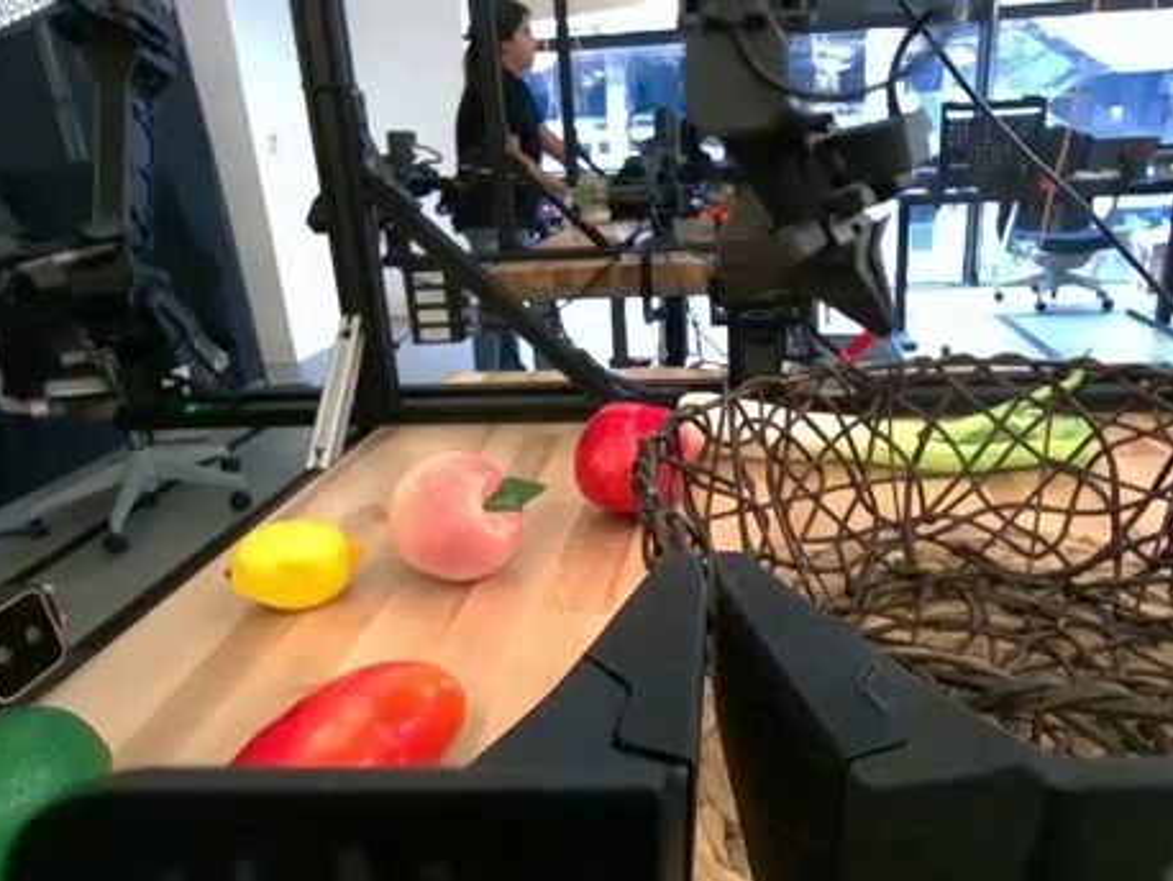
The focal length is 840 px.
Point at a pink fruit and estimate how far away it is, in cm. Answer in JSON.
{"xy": [454, 539], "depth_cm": 47.7}
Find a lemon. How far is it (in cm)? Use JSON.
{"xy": [295, 554], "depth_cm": 46.7}
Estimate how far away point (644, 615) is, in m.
0.084
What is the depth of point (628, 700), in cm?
6.7
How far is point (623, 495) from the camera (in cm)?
55.9
